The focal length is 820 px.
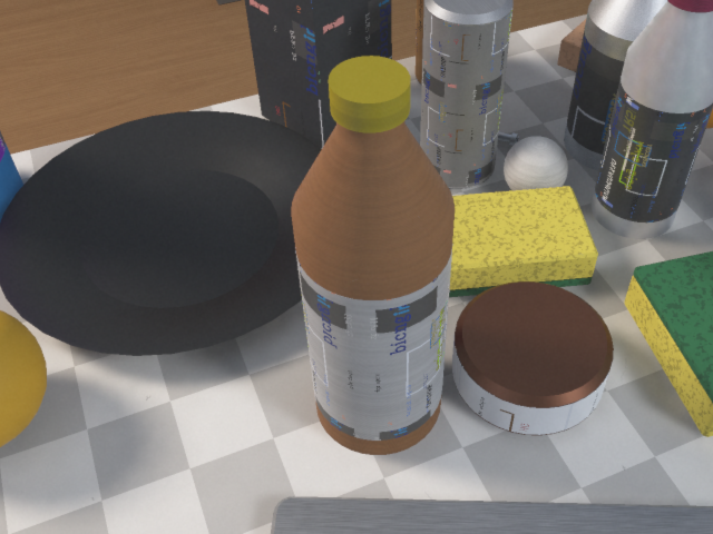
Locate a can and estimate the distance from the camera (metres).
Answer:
(464, 86), 0.500 metres

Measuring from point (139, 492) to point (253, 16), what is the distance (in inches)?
12.61

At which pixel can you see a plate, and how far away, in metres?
(158,234), 0.542 metres

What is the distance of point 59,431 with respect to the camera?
448 mm

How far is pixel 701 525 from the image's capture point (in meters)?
0.383

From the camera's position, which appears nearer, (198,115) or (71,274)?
(71,274)

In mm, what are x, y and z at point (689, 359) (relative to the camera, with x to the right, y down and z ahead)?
(175, 49, 426)

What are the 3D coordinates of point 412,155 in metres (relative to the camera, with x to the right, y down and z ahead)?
(0.022, -0.043, 0.316)

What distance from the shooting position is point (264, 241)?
533 mm

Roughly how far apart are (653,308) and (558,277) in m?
0.061

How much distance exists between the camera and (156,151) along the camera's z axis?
23.19 inches

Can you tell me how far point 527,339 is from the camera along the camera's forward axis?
433 mm

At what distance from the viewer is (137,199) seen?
1.854ft

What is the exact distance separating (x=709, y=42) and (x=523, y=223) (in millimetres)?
145

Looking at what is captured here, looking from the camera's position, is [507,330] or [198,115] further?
[198,115]

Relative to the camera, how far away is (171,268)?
0.520 meters

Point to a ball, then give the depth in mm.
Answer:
(535, 165), 526 mm

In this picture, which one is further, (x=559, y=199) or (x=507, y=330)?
(x=559, y=199)

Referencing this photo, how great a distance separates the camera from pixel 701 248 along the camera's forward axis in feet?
1.710

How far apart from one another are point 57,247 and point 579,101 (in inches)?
14.05
